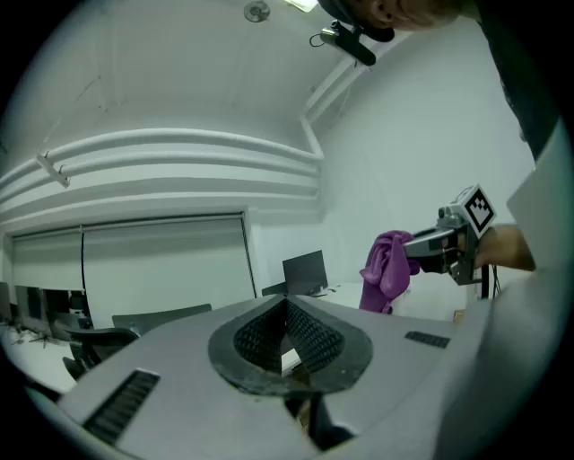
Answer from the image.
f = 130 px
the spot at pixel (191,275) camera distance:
105 centimeters
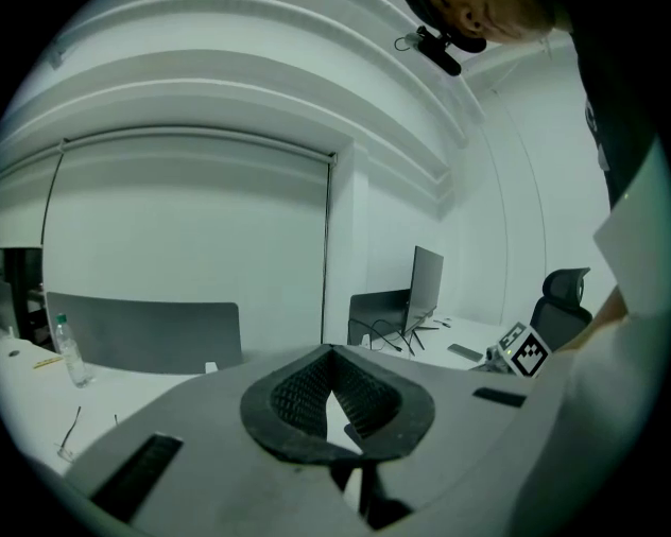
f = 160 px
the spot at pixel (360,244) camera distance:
74 centimeters
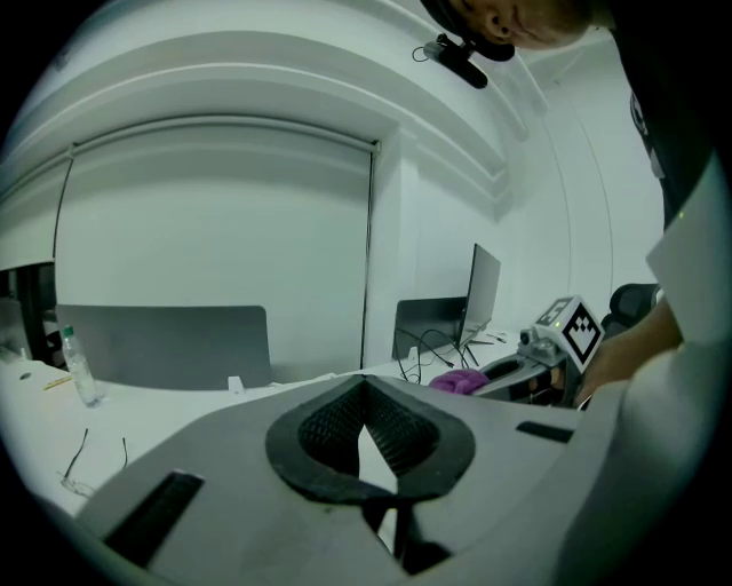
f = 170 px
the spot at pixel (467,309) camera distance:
52 centimeters
